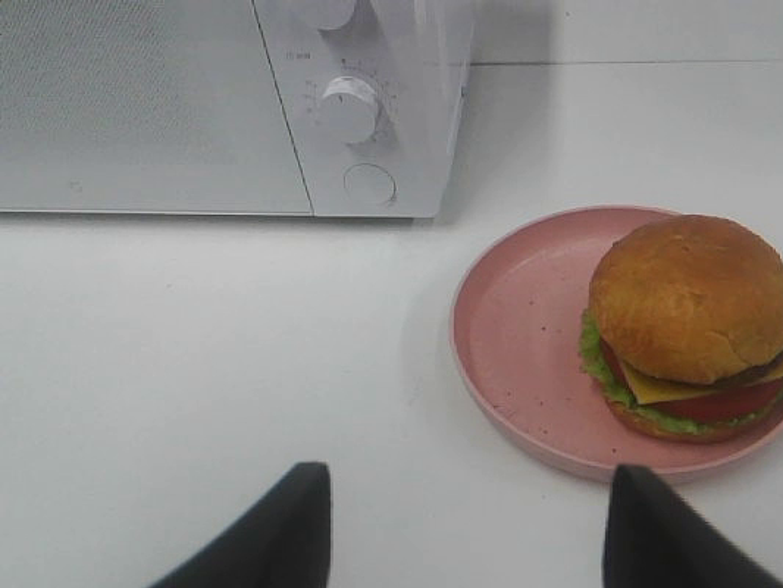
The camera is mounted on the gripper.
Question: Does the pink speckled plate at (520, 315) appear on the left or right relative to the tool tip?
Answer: Right.

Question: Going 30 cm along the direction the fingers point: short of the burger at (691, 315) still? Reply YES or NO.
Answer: NO.

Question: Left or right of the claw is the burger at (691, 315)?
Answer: Right.

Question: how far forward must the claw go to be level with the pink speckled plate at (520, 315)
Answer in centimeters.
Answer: ~33.3 cm.

